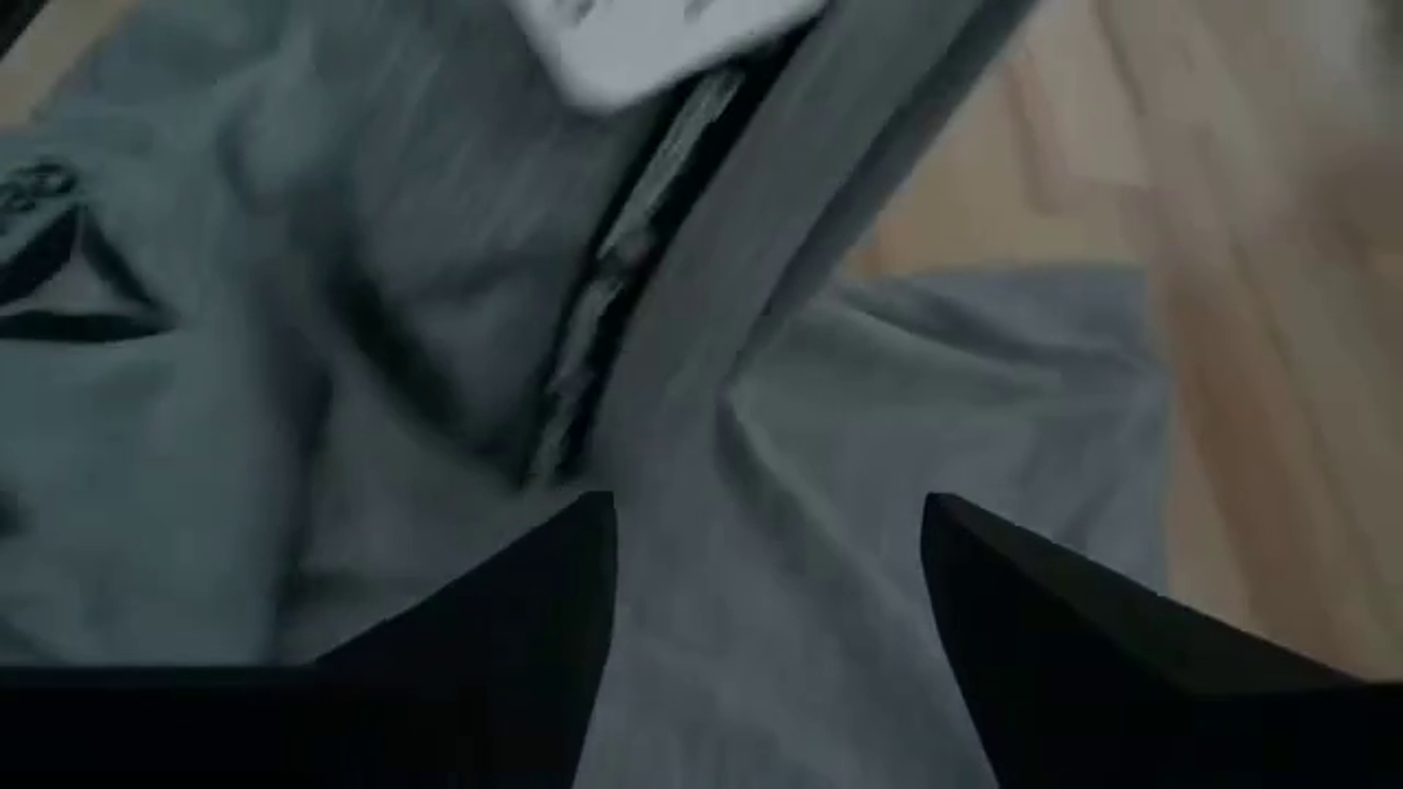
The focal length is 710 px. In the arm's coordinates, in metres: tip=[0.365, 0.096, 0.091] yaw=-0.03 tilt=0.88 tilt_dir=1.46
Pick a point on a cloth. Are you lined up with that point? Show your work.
Cloth: pixel (178, 435)
Spot straight below the gripper: (707, 642)
Error right in the image: about -0.140 m
Error up in the image: about 0.044 m
Image right, in the arm's axes = (cos(yaw), sin(yaw)) = (cos(-0.03), sin(-0.03)) = (1.000, -0.030)
Image up, in the arm's axes = (-sin(yaw), cos(yaw)) = (0.030, 1.000)
Move = error right * image right + error up * image up = -0.140 * (1.000, -0.030) + 0.044 * (0.030, 1.000) = (-0.139, 0.048) m
Target = tip + move = (0.365, 0.096) + (-0.139, 0.048) = (0.226, 0.144) m
Length of the move = sqrt((-0.139)^2 + 0.048^2) = 0.147 m
Lined up (within 0.02 m)? 0.147 >= 0.02, so no
